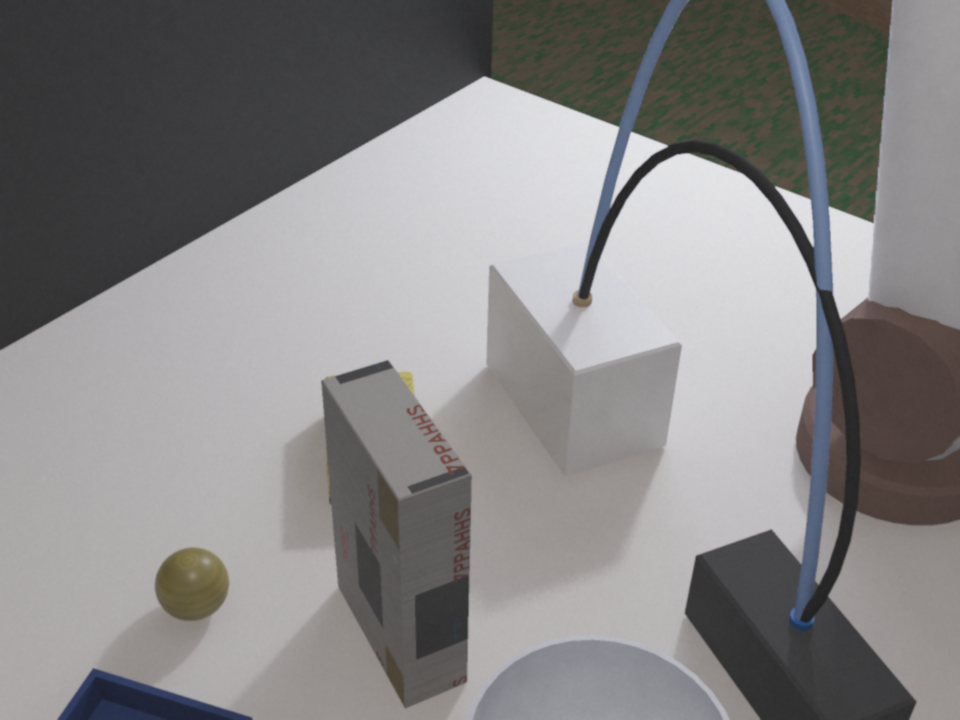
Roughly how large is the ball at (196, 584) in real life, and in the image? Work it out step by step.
Real size ≈ 4.2 cm
Edges: (154, 584), (229, 584)
Size in pixels = 229 - 154 = 75 px
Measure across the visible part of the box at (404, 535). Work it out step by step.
Real size ≈ 19.2 cm
Edges: (390, 362), (418, 702)
Size in pixels = sqrt((418 - 390)^2 + (702 - 362)^2) = 341 px
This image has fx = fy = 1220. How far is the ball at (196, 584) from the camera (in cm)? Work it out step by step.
Depth = focal length * real size / size in pixels = 1220 * 4.2 / 75 = 68.3 cm
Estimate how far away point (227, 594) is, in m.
0.720
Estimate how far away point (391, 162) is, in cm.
113.6
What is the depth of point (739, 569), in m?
0.690
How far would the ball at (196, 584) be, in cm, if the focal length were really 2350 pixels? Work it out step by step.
Depth = focal length * real size / size in pixels = 2350 * 4.2 / 75 = 131.6 cm
